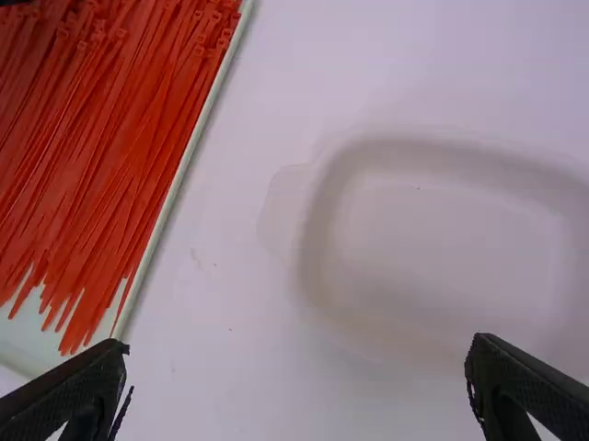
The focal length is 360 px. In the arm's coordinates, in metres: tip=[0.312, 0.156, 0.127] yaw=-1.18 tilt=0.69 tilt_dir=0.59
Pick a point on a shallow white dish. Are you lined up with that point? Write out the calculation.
Shallow white dish: pixel (433, 238)
Where the gripper would land if it went straight down: (337, 324)
Offset right in the picture ≈ 0.068 m
Offset up in the picture ≈ 0.057 m
Picture right, in the arm's axes = (cos(yaw), sin(yaw)) = (cos(-1.18), sin(-1.18)) = (0.381, -0.925)
Picture up, in the arm's axes = (-sin(yaw), cos(yaw)) = (0.925, 0.381)
Move = offset right × picture right + offset up × picture up = 0.068 × (0.381, -0.925) + 0.057 × (0.925, 0.381) = (0.079, -0.041) m
Target = tip + move = (0.312, 0.156) + (0.079, -0.041) = (0.391, 0.115) m
Length of the move = √(0.079² + (-0.041)²) = 0.089 m
Lined up (within 0.02 m)? 0.089 ≥ 0.02, so no
